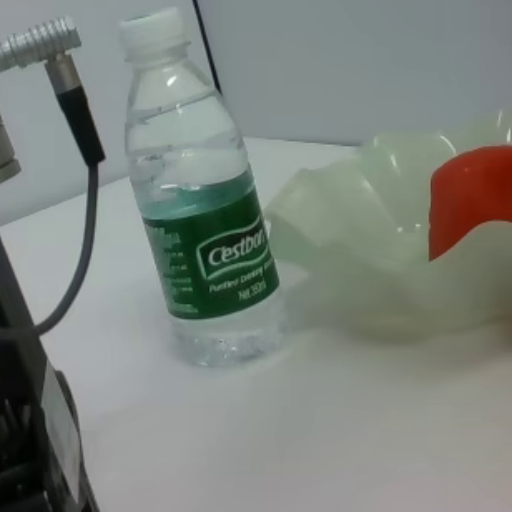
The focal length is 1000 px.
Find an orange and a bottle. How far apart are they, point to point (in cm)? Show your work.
Orange: at (489, 195), depth: about 47.3 cm
Bottle: at (198, 195), depth: about 48.1 cm
Offset in the image plane: about 13.7 cm
Depth offset = 48.1 - 47.3 = 0.8 cm
Straight-line distance = sqrt(offset in the image plane^2 + depth offset^2) = sqrt(13.7^2 + 0.8^2) = 13.7 cm
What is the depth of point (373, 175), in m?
0.607
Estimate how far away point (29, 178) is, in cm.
93.4
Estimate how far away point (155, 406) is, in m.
0.480
